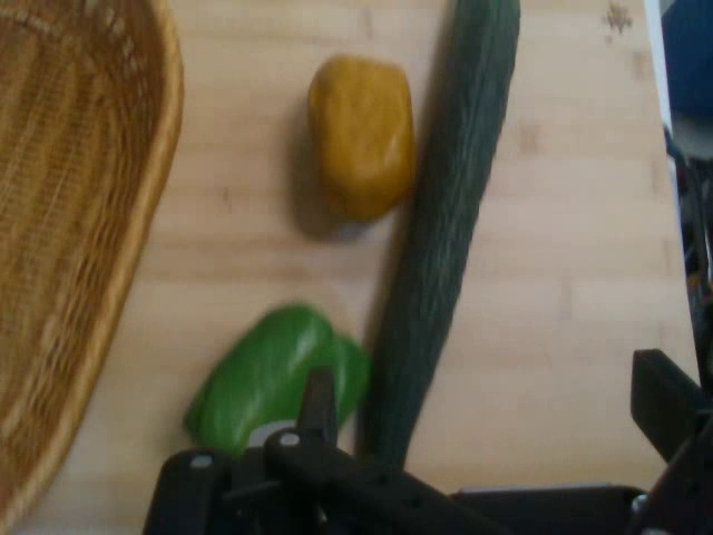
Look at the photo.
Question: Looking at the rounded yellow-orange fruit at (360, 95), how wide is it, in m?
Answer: Roughly 0.053 metres.

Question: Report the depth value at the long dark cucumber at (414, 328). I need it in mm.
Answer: Roughly 351 millimetres.

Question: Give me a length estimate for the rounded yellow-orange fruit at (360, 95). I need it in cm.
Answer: Roughly 8.8 centimetres.

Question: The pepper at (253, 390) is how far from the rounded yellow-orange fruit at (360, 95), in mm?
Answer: Roughly 161 millimetres.

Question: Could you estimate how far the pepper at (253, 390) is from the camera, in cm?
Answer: Roughly 31.5 centimetres.

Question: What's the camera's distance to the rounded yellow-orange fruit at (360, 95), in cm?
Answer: Roughly 35.5 centimetres.

